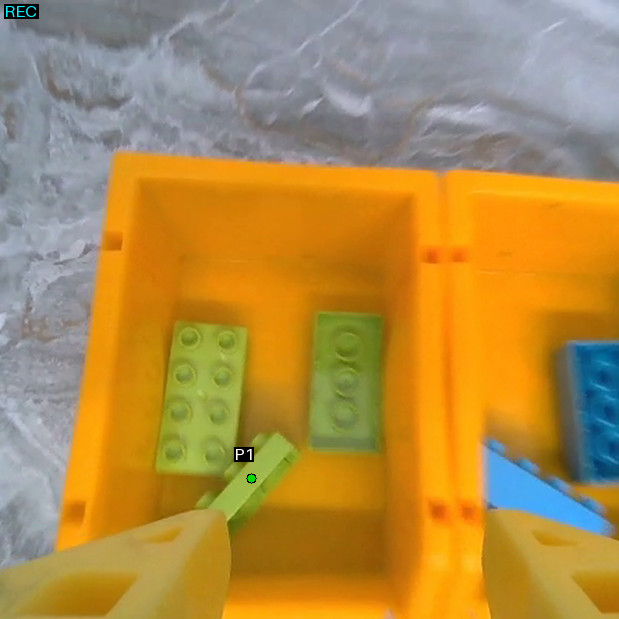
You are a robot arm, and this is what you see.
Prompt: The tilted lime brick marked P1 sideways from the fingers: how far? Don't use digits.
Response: Left by four centimetres.

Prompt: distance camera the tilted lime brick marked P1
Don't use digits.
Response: Twenty-two centimetres.

